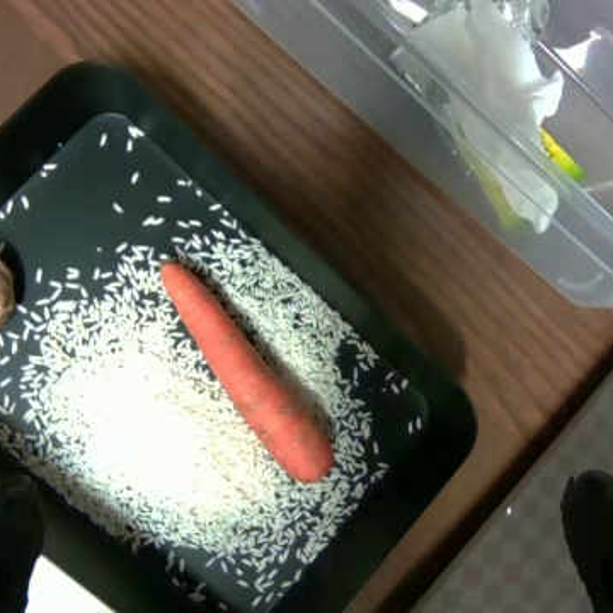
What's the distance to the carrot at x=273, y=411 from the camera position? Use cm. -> about 27.7cm
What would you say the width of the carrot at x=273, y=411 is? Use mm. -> about 23mm
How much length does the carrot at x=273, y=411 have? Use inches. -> about 5.4in
